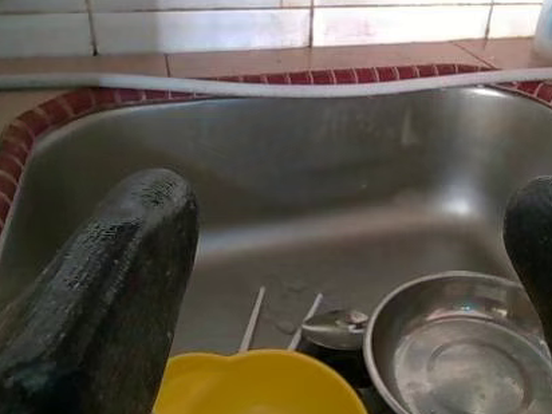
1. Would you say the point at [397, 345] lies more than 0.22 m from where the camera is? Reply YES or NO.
YES
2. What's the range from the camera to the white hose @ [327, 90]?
roughly 0.424 m
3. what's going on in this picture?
a gripper is held over a metal kitchen sink with a few dishes and utensils in it, with tiles behind and a hose running along the back edge.
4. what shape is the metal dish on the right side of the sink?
it's round, with a raised rim.
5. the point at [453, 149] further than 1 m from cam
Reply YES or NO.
NO
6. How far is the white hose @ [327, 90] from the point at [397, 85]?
roughly 0.060 m
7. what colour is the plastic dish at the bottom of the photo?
bright yellow
